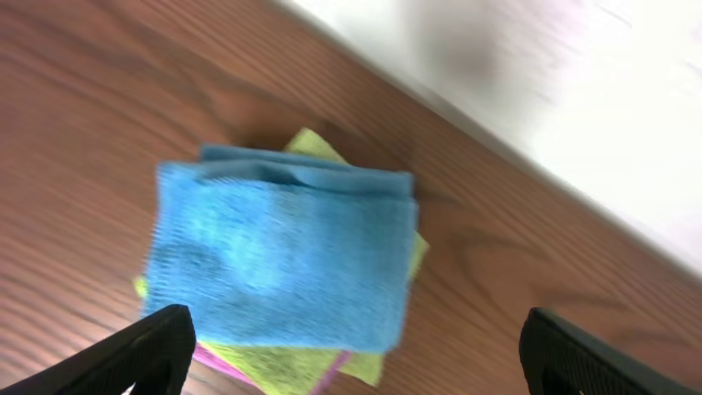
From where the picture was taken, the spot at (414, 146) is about 345 mm away.
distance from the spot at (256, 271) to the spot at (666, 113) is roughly 318 mm
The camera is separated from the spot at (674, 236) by 377 mm.
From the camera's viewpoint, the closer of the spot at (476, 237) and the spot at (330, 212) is the spot at (330, 212).
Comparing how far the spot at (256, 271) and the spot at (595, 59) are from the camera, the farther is the spot at (595, 59).
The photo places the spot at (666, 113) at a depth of 266 mm.
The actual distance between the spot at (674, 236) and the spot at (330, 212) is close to 389 mm.
